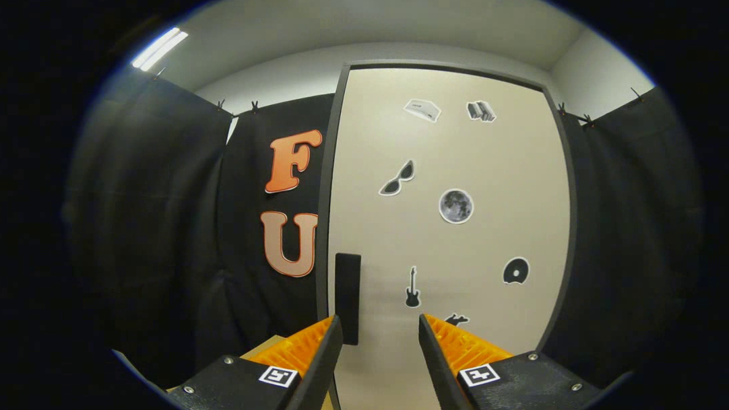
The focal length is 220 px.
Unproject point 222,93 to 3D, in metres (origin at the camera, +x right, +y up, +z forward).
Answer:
(-0.877, 0.810, 0.964)

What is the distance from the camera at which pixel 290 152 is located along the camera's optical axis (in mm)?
793

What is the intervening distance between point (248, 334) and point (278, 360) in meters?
1.00

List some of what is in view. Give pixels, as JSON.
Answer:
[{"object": "guitar", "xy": [412, 288]}, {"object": "disc", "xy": [515, 270]}, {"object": "moon", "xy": [456, 207]}]

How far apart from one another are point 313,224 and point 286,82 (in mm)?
854

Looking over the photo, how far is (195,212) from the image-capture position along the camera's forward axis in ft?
2.38

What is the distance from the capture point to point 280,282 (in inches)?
29.45

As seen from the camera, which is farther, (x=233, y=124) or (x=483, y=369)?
(x=233, y=124)

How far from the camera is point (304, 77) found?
90.4cm

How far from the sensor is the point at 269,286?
29.82 inches

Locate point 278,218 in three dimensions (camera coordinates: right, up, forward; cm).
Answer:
(-31.8, -5.1, 77.3)

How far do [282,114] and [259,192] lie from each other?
0.40 m

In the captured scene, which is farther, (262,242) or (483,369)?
(262,242)

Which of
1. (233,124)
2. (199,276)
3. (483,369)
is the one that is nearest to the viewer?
(483,369)

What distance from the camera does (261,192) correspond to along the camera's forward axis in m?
0.80

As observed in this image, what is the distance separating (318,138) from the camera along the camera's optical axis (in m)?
0.78

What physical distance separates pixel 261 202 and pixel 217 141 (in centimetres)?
44.8

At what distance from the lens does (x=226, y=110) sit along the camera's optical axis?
0.91 m
